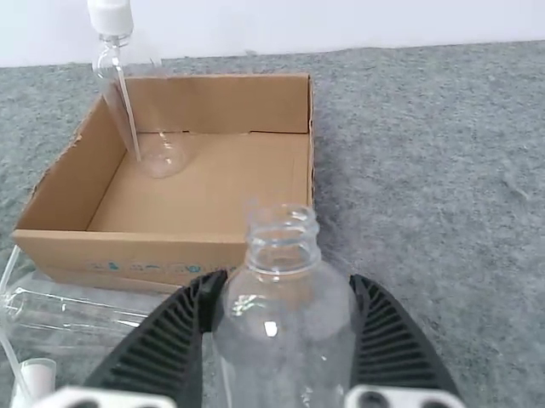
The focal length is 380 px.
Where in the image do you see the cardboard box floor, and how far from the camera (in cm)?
(222, 182), 29.5 cm

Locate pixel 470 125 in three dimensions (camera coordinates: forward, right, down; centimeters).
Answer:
(33.7, 16.6, -6.9)

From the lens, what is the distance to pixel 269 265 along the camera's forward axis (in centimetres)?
11.4

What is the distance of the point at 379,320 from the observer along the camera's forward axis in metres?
0.101

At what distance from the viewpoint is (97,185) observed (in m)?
0.280

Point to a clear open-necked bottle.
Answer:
(286,315)

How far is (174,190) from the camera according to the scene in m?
0.290

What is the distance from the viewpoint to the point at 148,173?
0.302m

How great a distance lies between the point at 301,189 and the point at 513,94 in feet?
0.783

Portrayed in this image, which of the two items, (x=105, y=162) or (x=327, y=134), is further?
(x=327, y=134)

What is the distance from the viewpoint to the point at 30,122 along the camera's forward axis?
1.171ft

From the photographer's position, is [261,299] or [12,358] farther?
[12,358]

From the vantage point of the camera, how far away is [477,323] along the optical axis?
0.720 feet

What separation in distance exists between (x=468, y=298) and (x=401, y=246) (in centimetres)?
5.0

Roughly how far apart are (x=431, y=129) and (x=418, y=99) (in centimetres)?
4.6

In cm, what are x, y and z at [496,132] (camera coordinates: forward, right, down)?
(33.0, 18.5, -6.2)

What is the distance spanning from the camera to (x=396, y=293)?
9.15 inches

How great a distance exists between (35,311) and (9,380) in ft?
0.132

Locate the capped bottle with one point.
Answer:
(135, 111)
